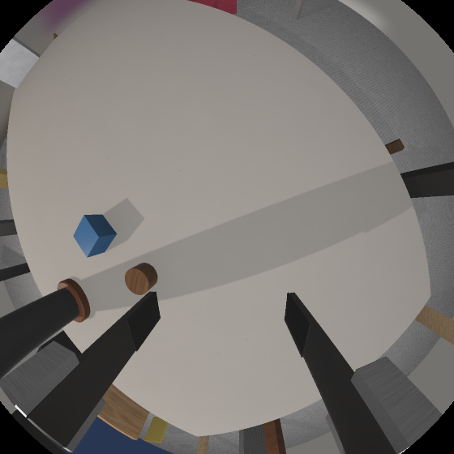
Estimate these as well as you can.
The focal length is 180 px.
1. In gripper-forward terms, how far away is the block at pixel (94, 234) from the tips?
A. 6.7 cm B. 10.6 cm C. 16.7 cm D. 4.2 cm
A.
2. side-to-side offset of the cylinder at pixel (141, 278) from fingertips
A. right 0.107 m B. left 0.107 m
B.
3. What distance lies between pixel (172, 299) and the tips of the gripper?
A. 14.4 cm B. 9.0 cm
A.
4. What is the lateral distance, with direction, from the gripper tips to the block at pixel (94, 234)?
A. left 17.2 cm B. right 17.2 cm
A.
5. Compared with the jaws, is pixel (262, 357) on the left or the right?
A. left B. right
B.
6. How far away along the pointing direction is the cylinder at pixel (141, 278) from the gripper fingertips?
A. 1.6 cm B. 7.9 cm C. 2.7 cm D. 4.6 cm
B.
